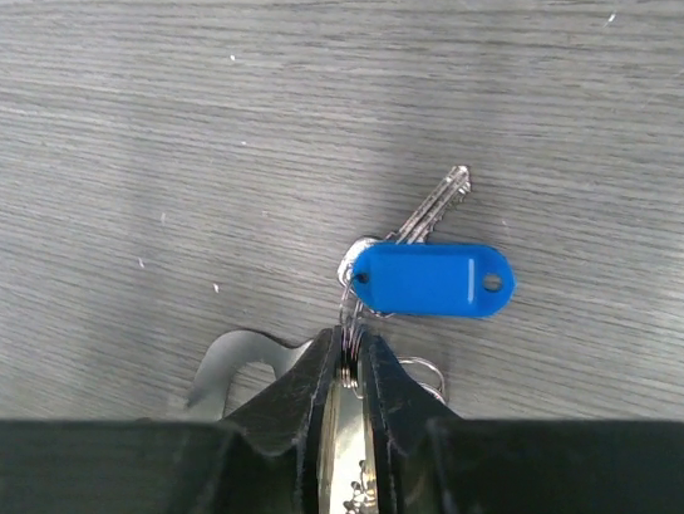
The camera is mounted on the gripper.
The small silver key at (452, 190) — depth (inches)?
roughly 6 inches
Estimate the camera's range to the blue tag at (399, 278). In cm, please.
roughly 15 centimetres
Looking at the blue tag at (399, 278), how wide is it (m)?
roughly 0.02 metres
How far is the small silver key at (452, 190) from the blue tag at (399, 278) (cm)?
roughly 3 centimetres
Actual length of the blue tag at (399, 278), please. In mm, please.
roughly 48 millimetres
